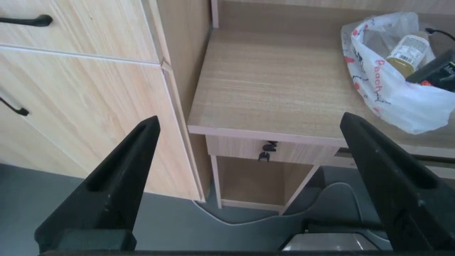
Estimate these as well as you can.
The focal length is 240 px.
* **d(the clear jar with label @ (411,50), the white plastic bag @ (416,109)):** 17.8 cm
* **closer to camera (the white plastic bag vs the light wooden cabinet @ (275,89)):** the white plastic bag
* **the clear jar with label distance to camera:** 50.7 cm
